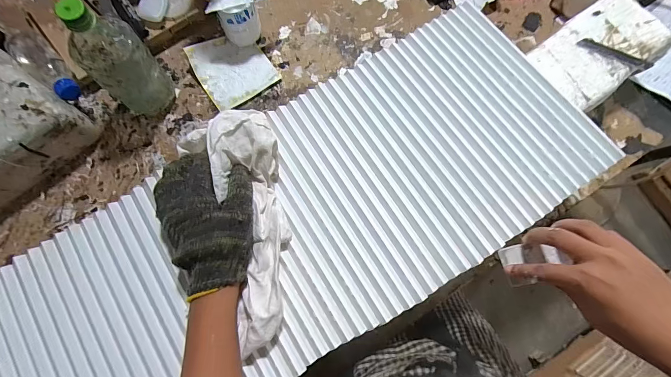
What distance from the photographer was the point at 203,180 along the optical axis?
340mm

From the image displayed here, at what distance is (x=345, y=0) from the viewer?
0.599m

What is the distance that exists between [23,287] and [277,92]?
40.2 cm

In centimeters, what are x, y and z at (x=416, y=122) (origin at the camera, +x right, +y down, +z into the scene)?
(10.4, -8.5, 44.3)

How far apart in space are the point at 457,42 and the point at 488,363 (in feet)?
1.380

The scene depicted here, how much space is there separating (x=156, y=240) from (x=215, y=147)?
0.140 meters

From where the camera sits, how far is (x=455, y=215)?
1.354ft

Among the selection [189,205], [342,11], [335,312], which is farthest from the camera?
[342,11]

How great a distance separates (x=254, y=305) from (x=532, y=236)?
0.294m

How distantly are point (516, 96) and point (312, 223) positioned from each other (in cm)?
31.2

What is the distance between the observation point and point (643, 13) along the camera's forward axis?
49.0 centimetres

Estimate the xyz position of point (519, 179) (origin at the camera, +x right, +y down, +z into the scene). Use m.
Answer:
(0.225, -0.011, 0.421)

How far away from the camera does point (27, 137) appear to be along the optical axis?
1.368 feet

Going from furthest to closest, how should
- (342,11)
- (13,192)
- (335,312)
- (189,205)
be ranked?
(342,11) → (13,192) → (335,312) → (189,205)

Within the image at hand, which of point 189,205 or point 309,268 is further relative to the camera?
point 309,268

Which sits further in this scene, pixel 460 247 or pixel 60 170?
pixel 60 170

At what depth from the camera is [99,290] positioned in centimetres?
37.9

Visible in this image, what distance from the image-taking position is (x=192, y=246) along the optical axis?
0.334 meters

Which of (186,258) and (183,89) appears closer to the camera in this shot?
(186,258)

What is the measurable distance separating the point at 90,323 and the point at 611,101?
77.3 centimetres

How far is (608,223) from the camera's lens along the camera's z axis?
124.3cm

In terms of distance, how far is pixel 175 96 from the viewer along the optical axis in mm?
538

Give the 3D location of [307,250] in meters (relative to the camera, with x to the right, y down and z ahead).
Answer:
(-0.033, 0.072, 0.400)
